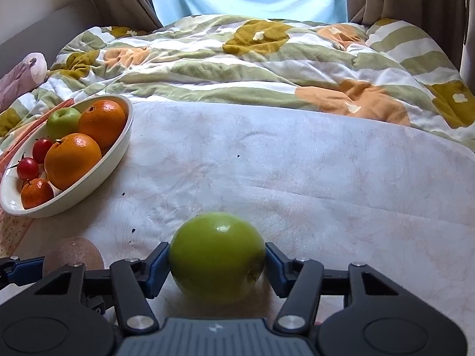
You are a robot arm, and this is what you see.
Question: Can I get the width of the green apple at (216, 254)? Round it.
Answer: 0.05m.

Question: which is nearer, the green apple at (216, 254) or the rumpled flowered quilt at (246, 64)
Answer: The green apple.

